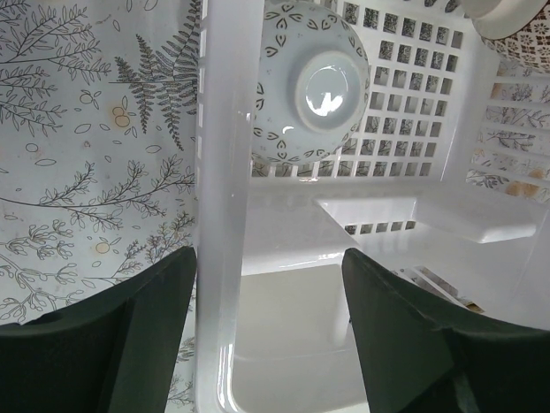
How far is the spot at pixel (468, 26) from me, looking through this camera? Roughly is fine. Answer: 31 cm
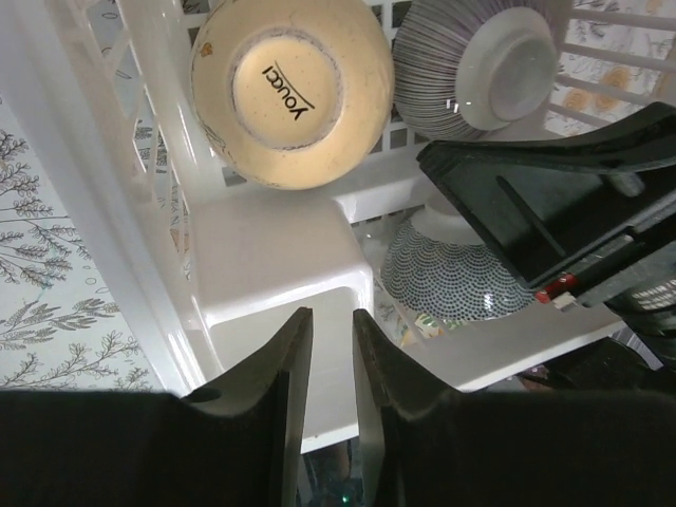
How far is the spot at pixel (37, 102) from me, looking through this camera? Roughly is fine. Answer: 10 cm
